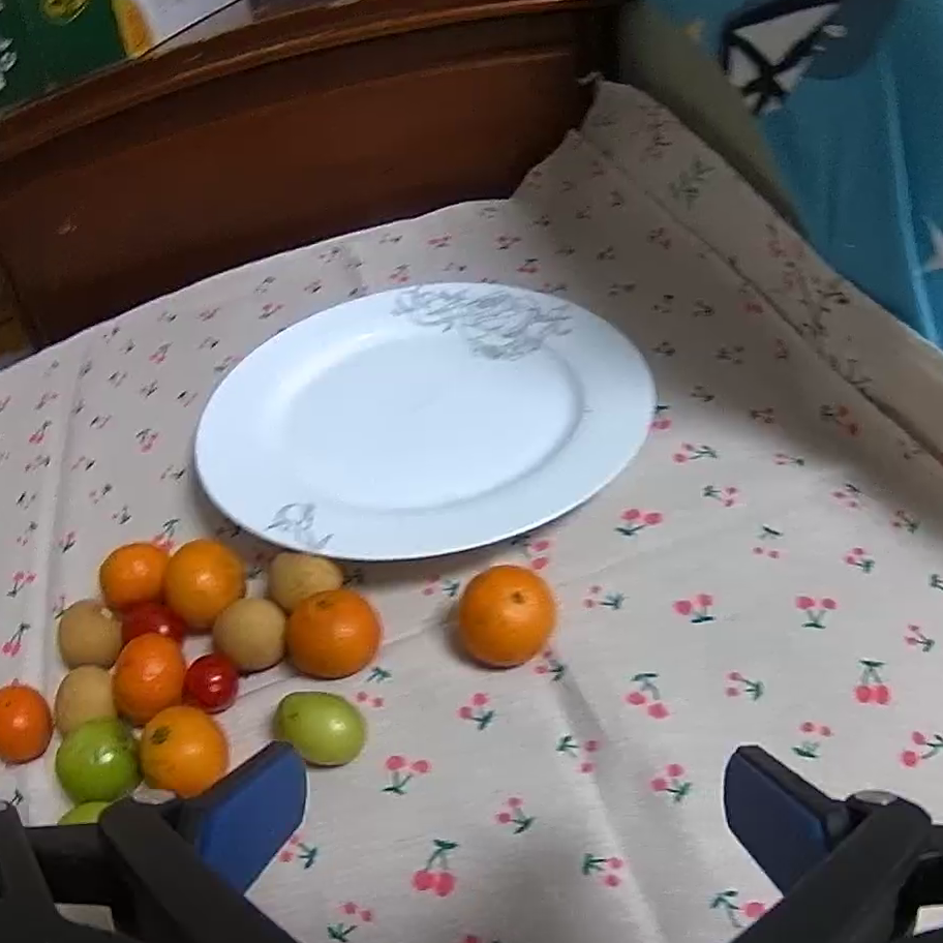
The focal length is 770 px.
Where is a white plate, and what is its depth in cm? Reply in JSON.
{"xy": [407, 422], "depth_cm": 34.2}
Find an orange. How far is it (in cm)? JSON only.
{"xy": [332, 632], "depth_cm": 25.1}
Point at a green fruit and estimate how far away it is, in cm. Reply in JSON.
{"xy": [321, 726], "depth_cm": 23.2}
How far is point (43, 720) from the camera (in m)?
0.248
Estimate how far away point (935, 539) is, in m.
0.270
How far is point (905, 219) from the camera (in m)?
0.224
